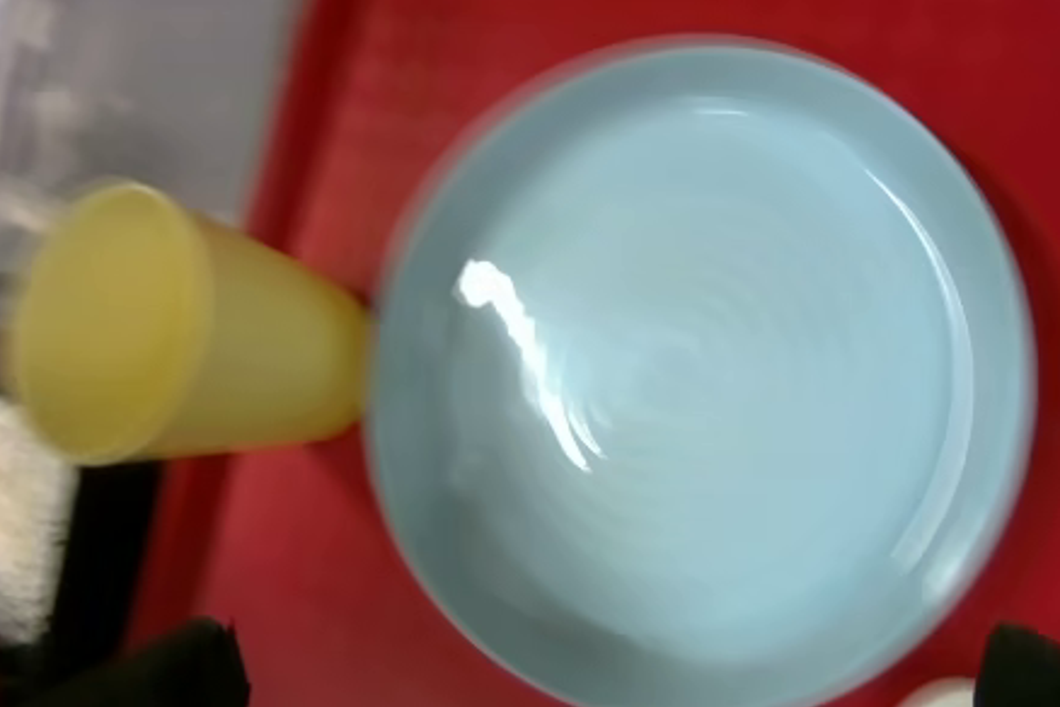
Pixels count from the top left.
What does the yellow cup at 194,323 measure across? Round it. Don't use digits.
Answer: seven centimetres
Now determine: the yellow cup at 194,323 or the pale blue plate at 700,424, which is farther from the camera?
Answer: the pale blue plate
